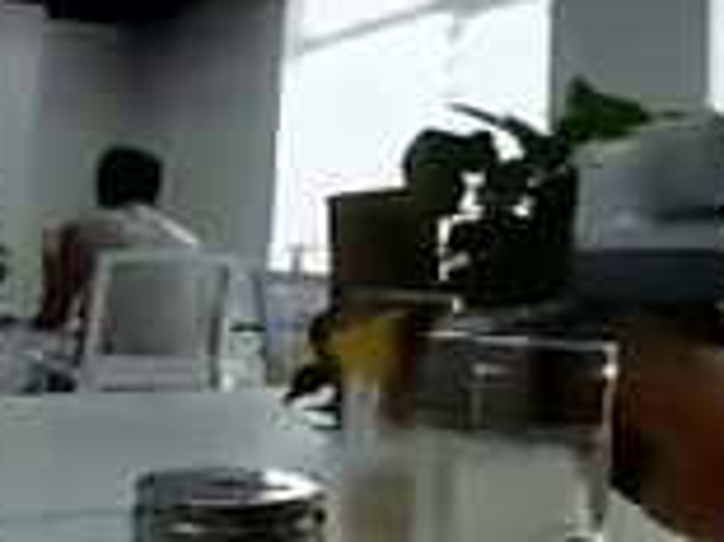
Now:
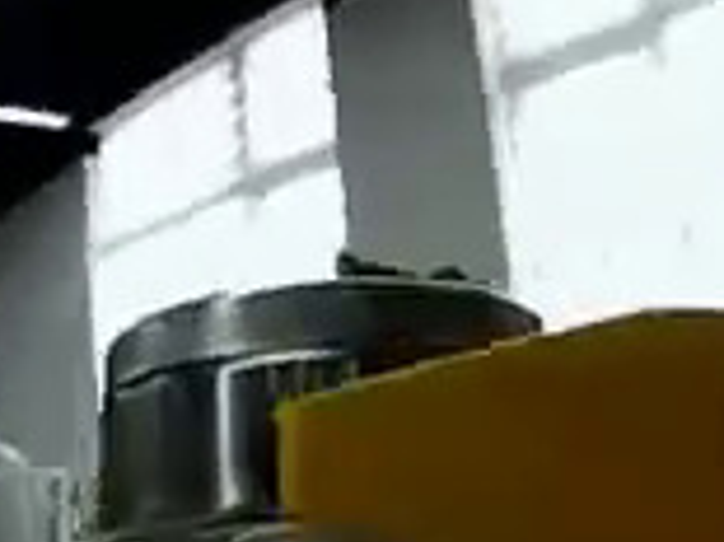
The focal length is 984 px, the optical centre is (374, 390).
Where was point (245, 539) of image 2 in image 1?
moved
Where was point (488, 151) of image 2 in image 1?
[704, 2]
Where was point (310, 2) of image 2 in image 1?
out of view
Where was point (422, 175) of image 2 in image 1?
[635, 16]
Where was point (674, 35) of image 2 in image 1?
out of view
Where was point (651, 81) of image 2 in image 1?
out of view
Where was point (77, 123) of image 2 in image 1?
out of view
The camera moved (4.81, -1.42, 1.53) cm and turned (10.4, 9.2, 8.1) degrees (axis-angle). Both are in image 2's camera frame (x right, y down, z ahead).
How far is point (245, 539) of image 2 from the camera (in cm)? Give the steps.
Same point in image 1: it moved, so can't triangulate
Depth by eye ≈ 8.5 cm
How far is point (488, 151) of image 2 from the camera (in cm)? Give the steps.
Same point in image 1: (704, 2)
Lens distortion: too large to triangulate
Depth by eye ≈ 282.1 cm
